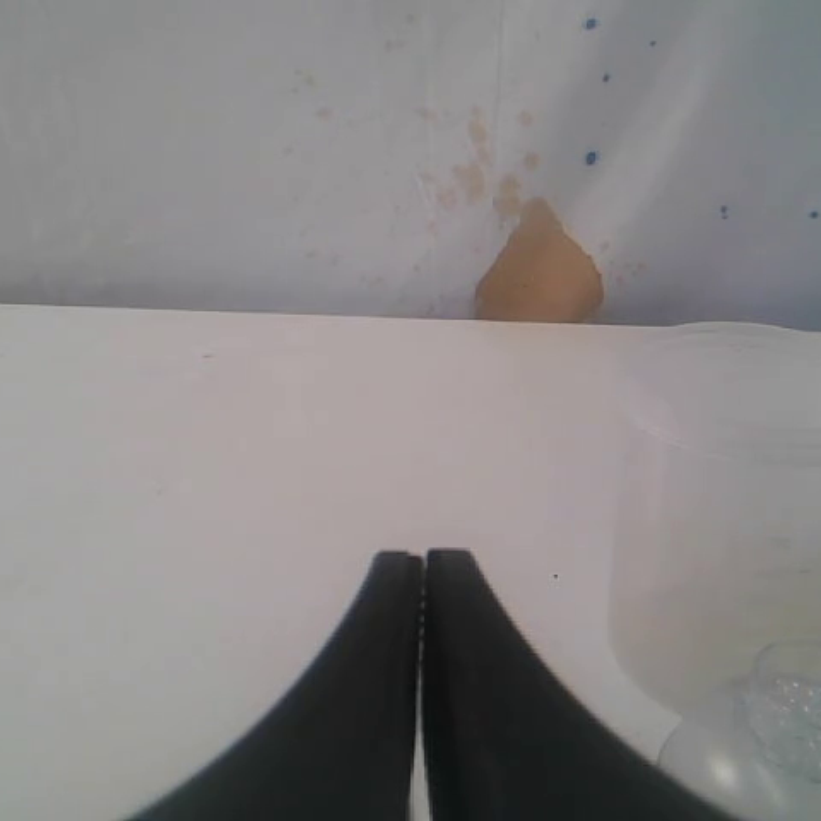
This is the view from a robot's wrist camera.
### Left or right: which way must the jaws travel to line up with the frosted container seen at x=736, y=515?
right

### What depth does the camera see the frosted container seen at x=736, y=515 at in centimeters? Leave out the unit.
29.9

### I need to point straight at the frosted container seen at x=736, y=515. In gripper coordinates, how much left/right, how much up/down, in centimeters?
right: 11.4 / down: 8.0

